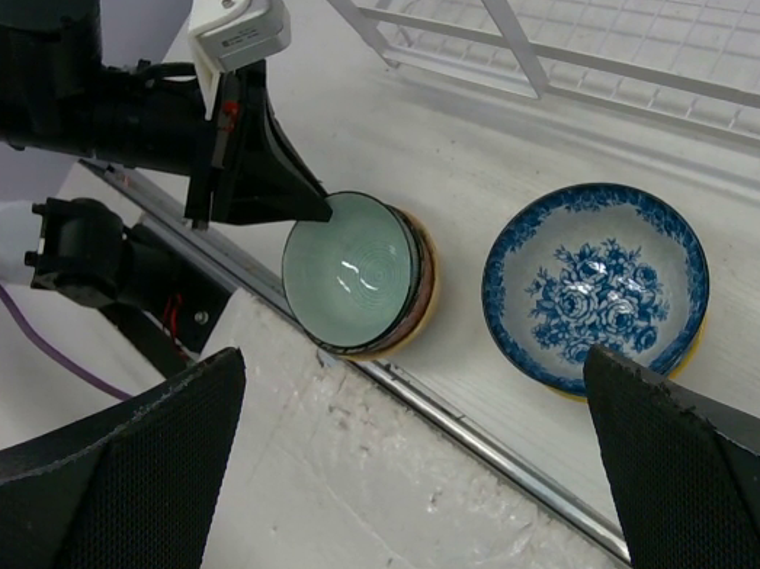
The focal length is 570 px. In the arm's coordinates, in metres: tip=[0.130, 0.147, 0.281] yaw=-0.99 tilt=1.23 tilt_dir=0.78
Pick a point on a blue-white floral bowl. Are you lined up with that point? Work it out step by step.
Blue-white floral bowl: pixel (597, 263)
Where the gripper would land if it went straight down: (617, 404)
Error right in the picture ≈ 0.007 m (as if seen from straight overhead; perspective puts the point's pixel left of the landing spot)
Error up in the picture ≈ 0.079 m
Picture right, in the arm's axes = (cos(yaw), sin(yaw)) = (cos(-0.99), sin(-0.99)) = (0.549, -0.836)
Picture up, in the arm's axes = (-sin(yaw), cos(yaw)) = (0.836, 0.549)
Move = error right × picture right + error up × picture up = 0.007 × (0.549, -0.836) + 0.079 × (0.836, 0.549) = (0.070, 0.038) m
New position = tip + move = (0.130, 0.147) + (0.070, 0.038) = (0.200, 0.185) m
Distance to move = √(0.070² + 0.038²) = 0.080 m
Lined up (within 0.02 m)? 0.080 ≥ 0.02, so no
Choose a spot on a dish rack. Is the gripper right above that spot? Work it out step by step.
Dish rack: pixel (720, 23)
Where the gripper would land if it went straight down: (617, 404)
Error right in the picture ≈ 0.097 m
Error up in the picture ≈ 0.266 m
Picture right, in the arm's axes = (cos(yaw), sin(yaw)) = (cos(-0.99), sin(-0.99)) = (0.549, -0.836)
Picture up, in the arm's axes = (-sin(yaw), cos(yaw)) = (0.836, 0.549)
Move = error right × picture right + error up × picture up = 0.097 × (0.549, -0.836) + 0.266 × (0.836, 0.549) = (0.276, 0.065) m
New position = tip + move = (0.130, 0.147) + (0.276, 0.065) = (0.406, 0.212) m
Distance to move = √(0.276² + 0.065²) = 0.284 m
Lined up (within 0.02 m)? 0.284 ≥ 0.02, so no
